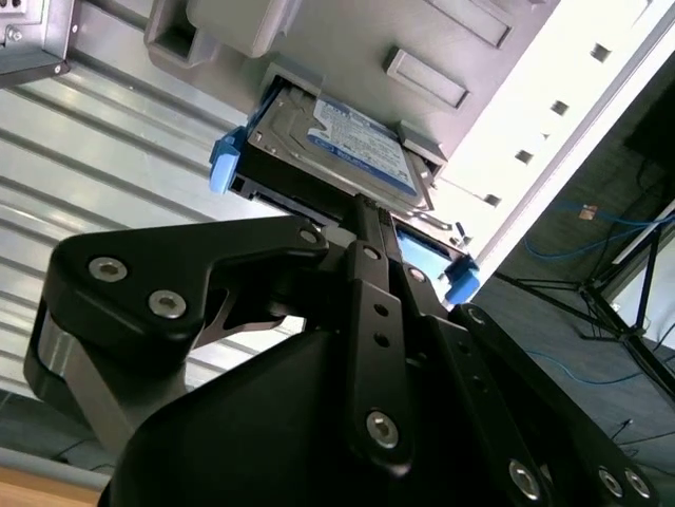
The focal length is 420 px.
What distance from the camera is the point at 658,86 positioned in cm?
103.5

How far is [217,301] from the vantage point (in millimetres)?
98

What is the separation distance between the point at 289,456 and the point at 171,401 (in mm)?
20

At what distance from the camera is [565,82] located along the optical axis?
0.28m

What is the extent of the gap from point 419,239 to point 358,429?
11.6cm

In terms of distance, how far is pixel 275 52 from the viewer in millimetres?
272

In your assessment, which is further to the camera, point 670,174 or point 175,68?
point 670,174

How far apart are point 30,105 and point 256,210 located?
0.18 metres

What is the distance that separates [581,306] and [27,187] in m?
1.46

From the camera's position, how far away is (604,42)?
0.890 feet

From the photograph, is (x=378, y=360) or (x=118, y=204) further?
(x=118, y=204)

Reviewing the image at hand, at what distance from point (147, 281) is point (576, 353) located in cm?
171.9

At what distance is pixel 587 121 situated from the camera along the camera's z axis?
11.75 inches

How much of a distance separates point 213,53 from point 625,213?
52.38 inches

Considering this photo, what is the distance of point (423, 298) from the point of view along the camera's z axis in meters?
0.11

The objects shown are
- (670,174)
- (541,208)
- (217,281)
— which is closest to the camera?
(217,281)

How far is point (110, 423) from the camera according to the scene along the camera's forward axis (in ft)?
0.22

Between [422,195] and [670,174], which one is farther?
[670,174]

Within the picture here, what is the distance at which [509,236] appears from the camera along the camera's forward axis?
345 millimetres

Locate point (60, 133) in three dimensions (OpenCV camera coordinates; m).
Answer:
(-0.206, -0.087, 0.307)

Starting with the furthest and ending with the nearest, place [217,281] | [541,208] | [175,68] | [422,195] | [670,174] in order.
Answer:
[670,174] > [541,208] > [175,68] > [422,195] > [217,281]

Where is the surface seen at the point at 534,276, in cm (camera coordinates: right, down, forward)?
(63.6, 8.1, 133.8)

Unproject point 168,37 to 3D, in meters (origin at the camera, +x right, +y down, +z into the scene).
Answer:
(-0.099, -0.126, 0.243)
